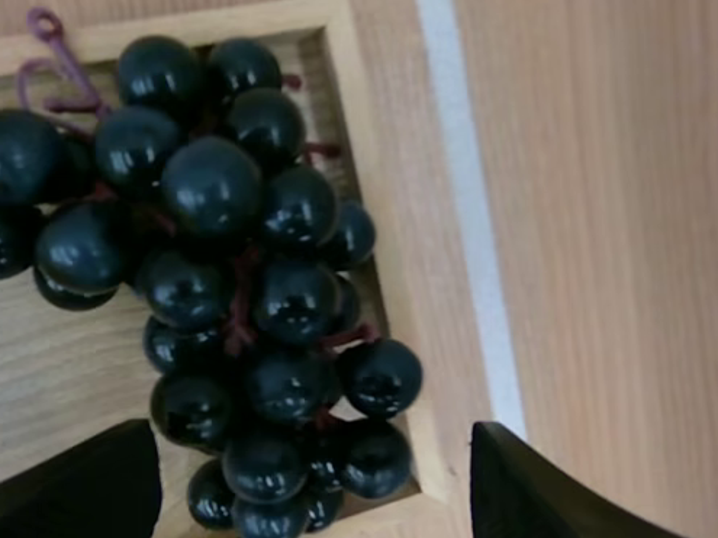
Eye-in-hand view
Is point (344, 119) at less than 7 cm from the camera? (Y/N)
N.

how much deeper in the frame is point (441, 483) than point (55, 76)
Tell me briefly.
3.2 cm farther.

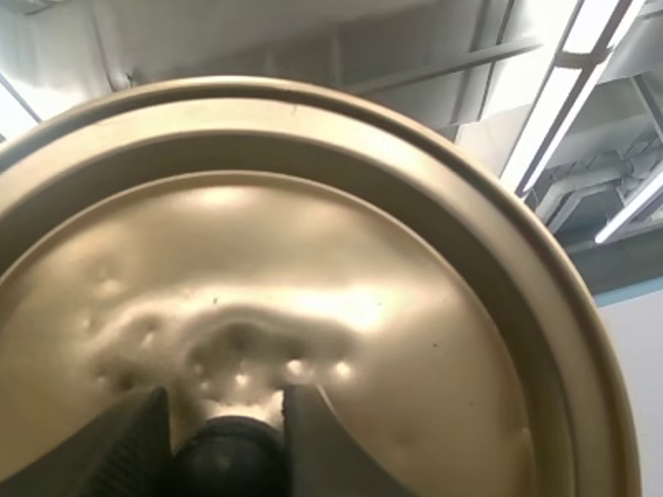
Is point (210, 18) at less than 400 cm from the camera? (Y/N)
Y.

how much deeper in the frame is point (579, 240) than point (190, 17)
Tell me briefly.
326.0 cm farther.

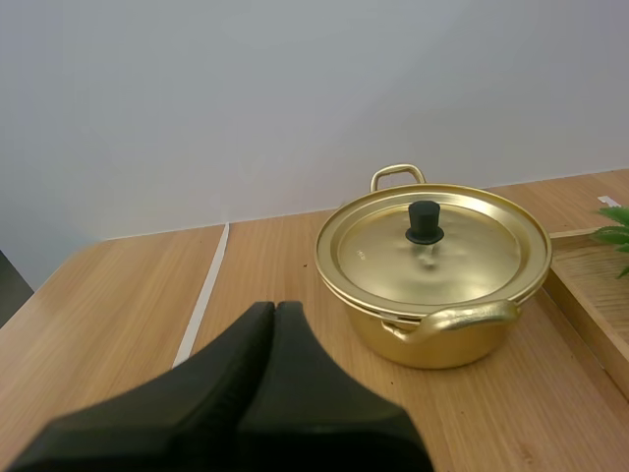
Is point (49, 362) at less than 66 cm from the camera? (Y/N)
Y.

